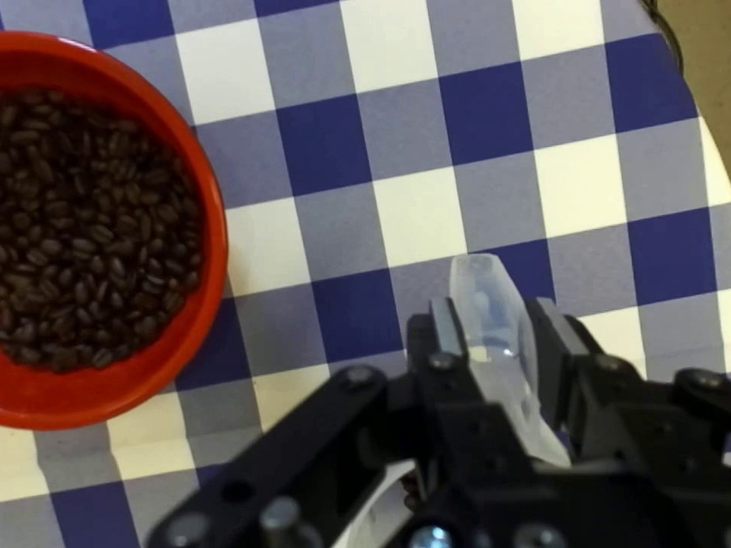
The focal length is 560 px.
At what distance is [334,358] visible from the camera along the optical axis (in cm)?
29.6

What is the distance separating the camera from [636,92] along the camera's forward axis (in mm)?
270

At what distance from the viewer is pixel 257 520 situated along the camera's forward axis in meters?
0.084

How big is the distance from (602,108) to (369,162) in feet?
0.387

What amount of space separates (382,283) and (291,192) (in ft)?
0.215

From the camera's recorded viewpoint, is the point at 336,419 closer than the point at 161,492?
Yes

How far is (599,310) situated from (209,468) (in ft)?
0.739

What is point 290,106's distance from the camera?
11.02 inches

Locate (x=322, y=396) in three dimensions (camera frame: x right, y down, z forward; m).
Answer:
(-0.009, 0.025, 0.115)

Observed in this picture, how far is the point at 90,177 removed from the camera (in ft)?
0.903

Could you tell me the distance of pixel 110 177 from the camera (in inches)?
10.73

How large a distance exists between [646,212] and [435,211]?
0.106 metres

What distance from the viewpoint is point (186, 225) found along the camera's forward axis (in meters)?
0.271

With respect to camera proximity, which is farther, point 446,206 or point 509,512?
point 446,206

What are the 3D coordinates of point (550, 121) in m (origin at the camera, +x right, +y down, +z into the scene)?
(0.092, -0.076, 0.274)

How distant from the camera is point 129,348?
27.8cm

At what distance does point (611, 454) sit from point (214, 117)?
0.245 m

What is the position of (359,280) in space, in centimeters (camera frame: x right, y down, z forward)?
(-0.3, 0.3, 28.9)

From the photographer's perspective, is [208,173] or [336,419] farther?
[208,173]

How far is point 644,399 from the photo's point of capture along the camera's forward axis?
0.113 m

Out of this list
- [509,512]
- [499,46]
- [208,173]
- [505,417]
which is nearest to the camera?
[509,512]

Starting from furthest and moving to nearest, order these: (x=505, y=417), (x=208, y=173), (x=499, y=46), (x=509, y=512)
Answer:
1. (x=499, y=46)
2. (x=208, y=173)
3. (x=505, y=417)
4. (x=509, y=512)

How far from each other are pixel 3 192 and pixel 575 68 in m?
0.280
